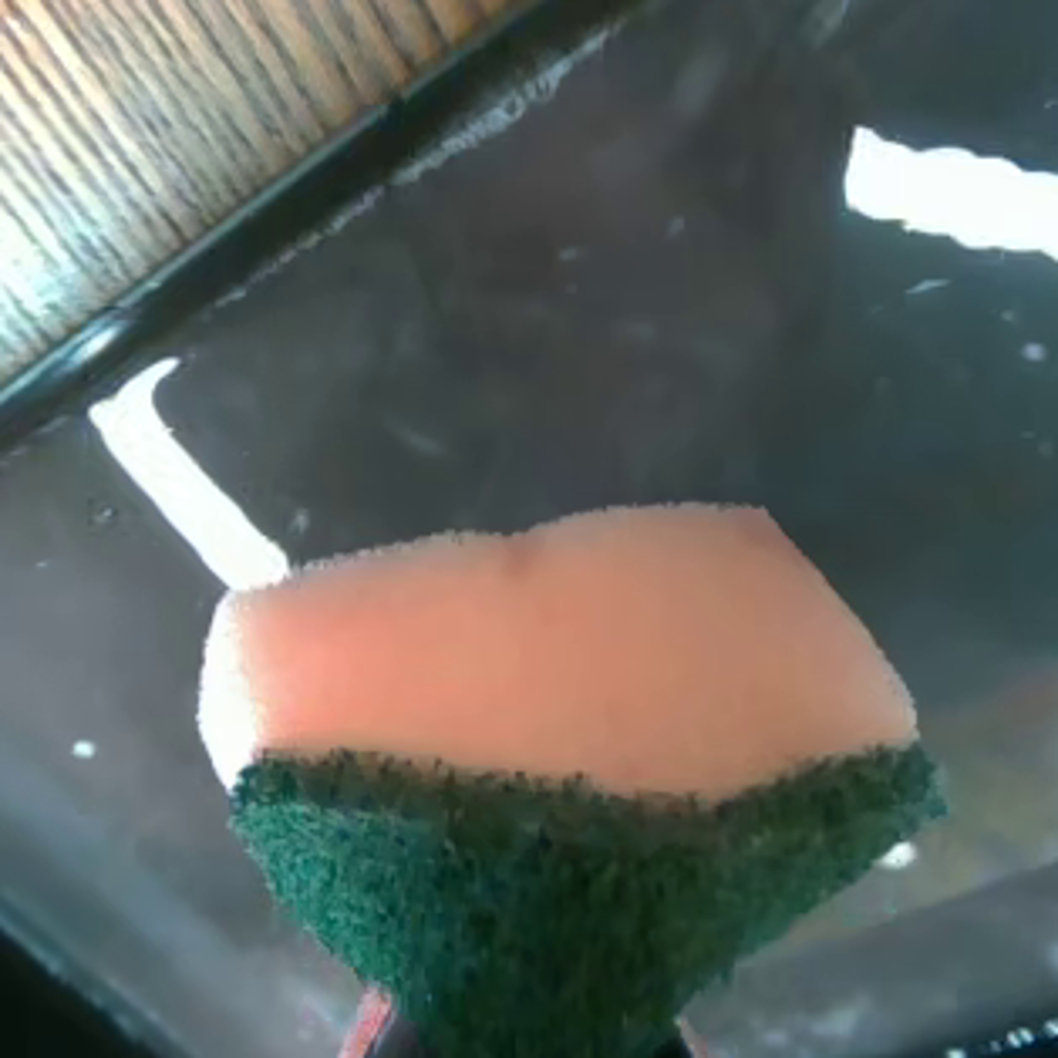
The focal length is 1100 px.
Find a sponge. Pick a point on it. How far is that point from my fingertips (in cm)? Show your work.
Where the fingertips would meet: pixel (511, 992), depth: about 9.5 cm
Sponge: pixel (561, 726), depth: about 6.6 cm
Forward = object depth - fingertip depth = 6.6 - 9.5 = -2.9 cm
Right of the fingertips: about 0.3 cm
Down from the fingertips: about -2.6 cm
Total distance = sqrt(forward^2 + right^2 + down^2) = sqrt((-2.9)^2 + 0.3^2 + (-2.6)^2) = 3.9 cm
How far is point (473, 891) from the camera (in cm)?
6.2
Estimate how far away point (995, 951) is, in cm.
17.9
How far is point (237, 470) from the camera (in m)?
0.14
